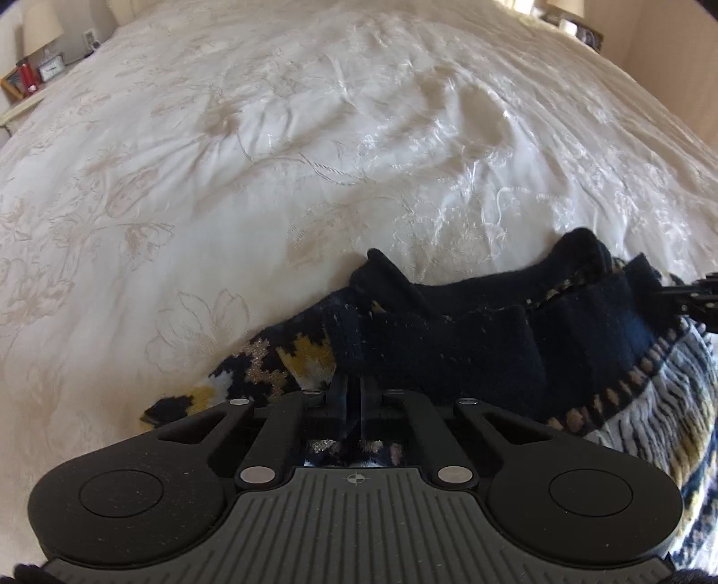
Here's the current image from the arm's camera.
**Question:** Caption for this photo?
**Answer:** Robot grippers handling a patterned knit garment on a bed

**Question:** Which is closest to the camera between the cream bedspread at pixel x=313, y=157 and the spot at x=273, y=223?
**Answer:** The spot at x=273, y=223.

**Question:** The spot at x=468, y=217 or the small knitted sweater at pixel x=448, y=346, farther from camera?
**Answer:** The spot at x=468, y=217.

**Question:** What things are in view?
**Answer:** A dark patterned knit garment on a cream bedspread, black grippers, and lamps and small items on tables in the background.

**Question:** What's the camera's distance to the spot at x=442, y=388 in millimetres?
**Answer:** Roughly 137 millimetres.

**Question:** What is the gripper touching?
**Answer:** The near gripper's fingers appear to be at the dark patterned knit garment.

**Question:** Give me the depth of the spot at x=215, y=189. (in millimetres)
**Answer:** Roughly 208 millimetres.

